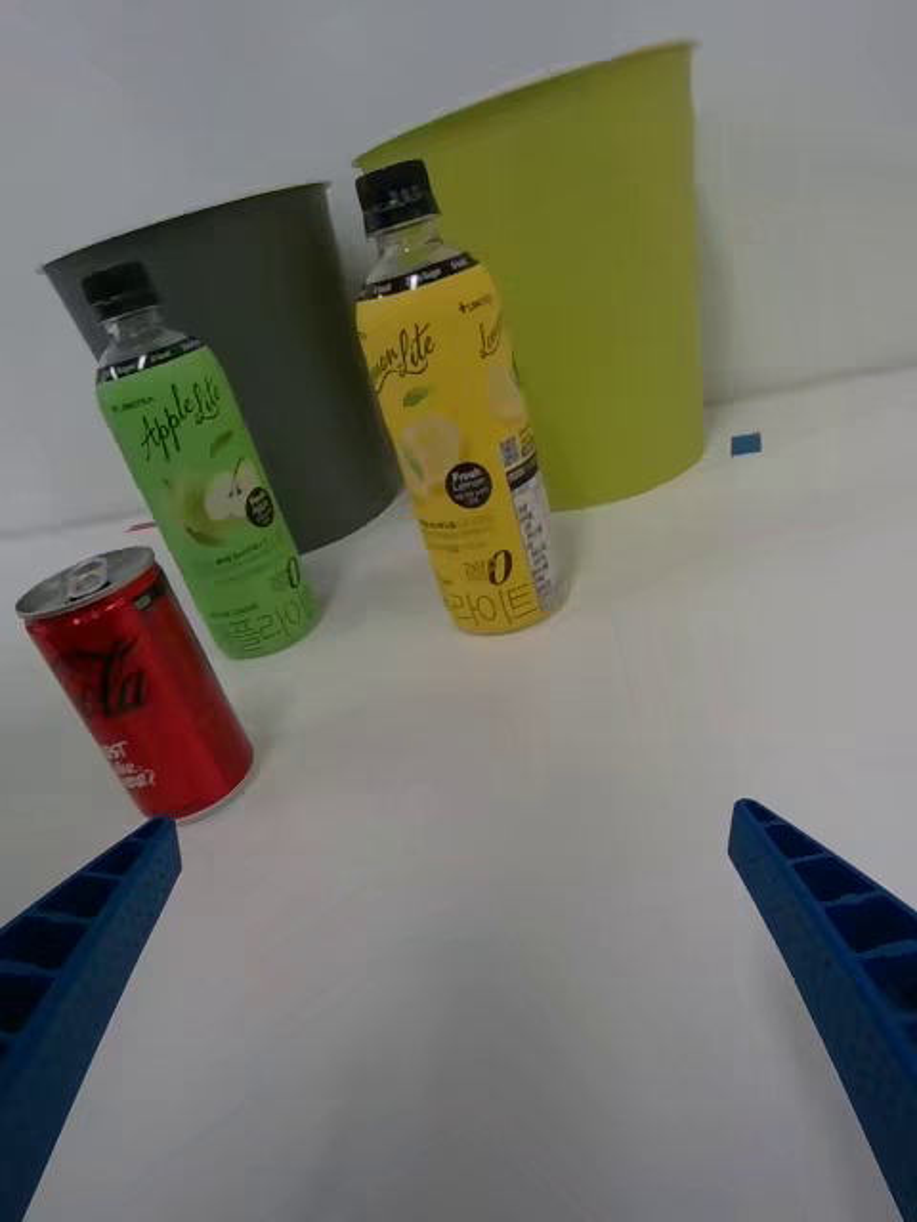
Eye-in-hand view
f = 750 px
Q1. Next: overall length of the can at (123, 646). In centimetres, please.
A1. ~11.0 centimetres

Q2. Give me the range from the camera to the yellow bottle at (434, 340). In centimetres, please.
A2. ~30.3 centimetres

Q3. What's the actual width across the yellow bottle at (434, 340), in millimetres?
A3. ~59 millimetres

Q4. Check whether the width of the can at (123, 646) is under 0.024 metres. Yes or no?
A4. no

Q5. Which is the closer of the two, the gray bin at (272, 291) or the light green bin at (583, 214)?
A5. the light green bin

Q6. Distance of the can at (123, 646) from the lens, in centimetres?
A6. ~27.1 centimetres

